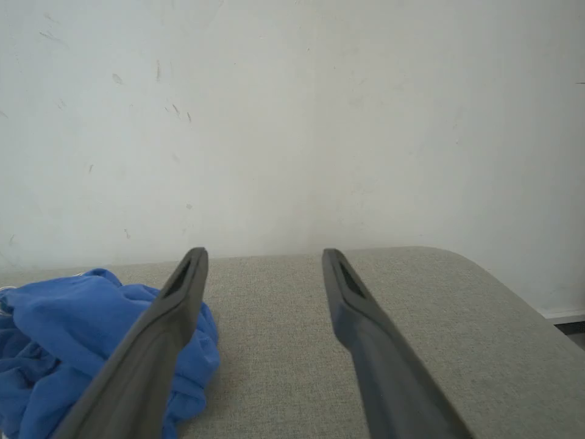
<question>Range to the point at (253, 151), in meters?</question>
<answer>about 0.487 meters</answer>
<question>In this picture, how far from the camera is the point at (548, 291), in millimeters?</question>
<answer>about 686 millimeters</answer>
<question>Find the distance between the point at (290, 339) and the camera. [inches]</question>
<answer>about 11.4 inches</answer>
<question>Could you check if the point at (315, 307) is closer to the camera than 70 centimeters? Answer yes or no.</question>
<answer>yes</answer>
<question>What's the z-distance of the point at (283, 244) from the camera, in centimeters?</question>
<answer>about 57.0 centimeters</answer>
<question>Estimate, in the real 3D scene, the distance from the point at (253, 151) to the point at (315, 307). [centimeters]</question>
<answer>about 27.2 centimeters</answer>
